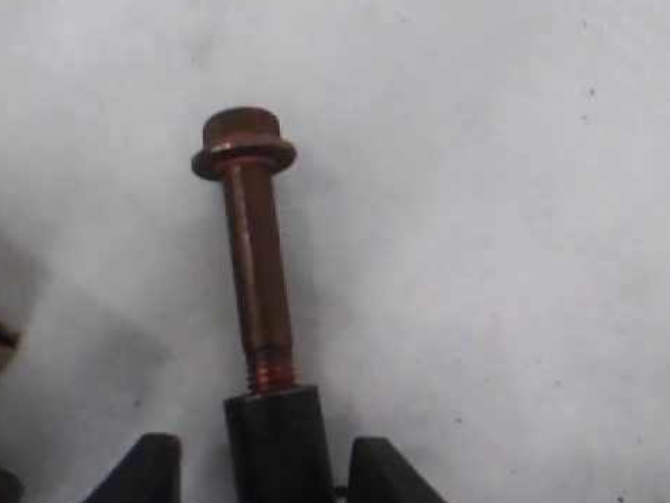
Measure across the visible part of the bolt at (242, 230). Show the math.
Physical span ~ 4.5 cm
Opposite edges: (242, 348), (244, 108)
Span in pixels = sqrt((244 - 242)**2 + (348 - 108)**2) = 240 px
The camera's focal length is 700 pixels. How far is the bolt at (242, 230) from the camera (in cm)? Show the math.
Distance = focal length * physical span / span in pixels = 700 * 4.5 / 240 = 13.1 cm
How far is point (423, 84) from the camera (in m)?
0.148
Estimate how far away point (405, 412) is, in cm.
13.9
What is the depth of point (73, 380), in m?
0.137
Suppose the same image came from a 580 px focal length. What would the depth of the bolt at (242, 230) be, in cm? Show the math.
Distance = focal length * physical span / span in pixels = 580 * 4.5 / 240 = 10.9 cm
